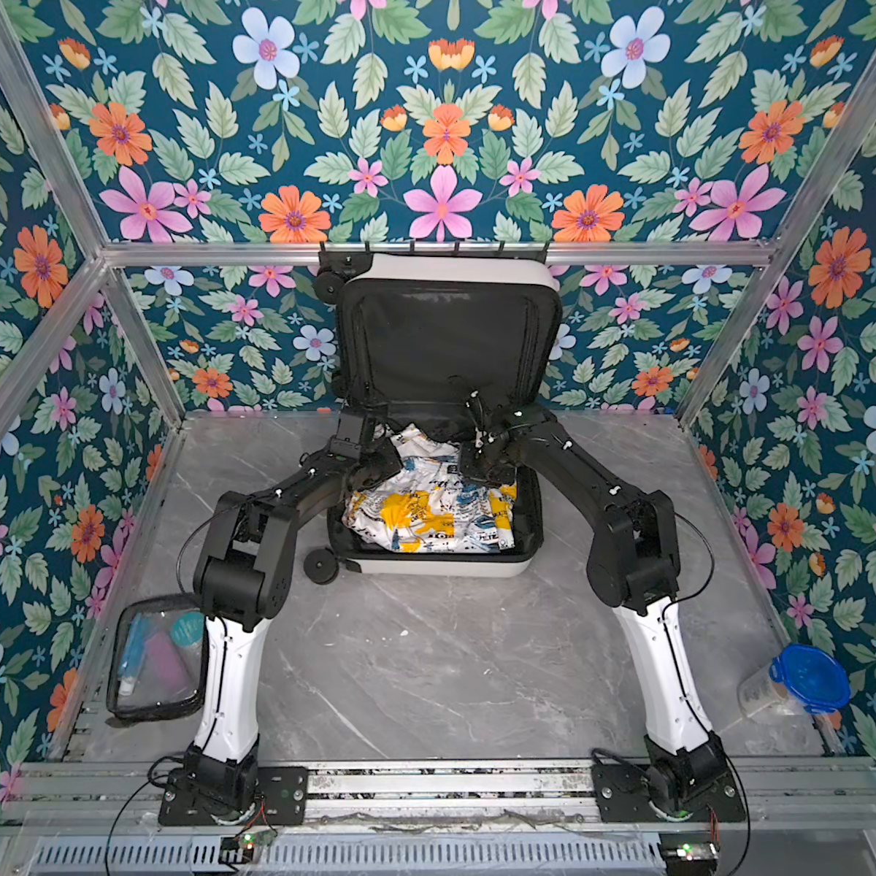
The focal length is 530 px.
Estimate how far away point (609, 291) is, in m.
1.028
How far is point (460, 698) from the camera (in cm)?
83.7
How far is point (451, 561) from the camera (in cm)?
92.8
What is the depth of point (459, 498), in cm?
98.2
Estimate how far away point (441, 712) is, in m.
0.825
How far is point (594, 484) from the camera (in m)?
0.654
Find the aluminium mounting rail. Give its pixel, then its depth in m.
(42, 801), 0.763 m
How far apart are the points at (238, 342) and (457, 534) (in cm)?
60.0
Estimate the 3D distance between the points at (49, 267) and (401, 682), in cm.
86.1
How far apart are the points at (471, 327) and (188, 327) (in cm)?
58.0
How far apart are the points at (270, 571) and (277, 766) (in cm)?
37.9
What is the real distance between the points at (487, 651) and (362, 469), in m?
0.366
